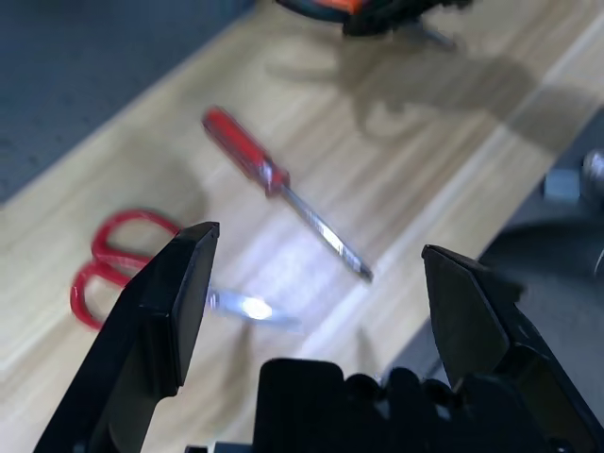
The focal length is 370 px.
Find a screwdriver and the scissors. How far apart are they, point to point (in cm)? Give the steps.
Screwdriver: pixel (248, 155), depth ≈ 28.8 cm
Scissors: pixel (108, 260), depth ≈ 28.2 cm
Difference in the image plane ≈ 13.4 cm
Depth difference = 28.8 − 28.2 = 0.6 cm
Distance = √(difference in the image plane² + depth difference²) = √(13.4² + 0.6²) = 13.4 cm
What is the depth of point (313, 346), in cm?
25.9
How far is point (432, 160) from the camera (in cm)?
29.5
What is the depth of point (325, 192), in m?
0.294
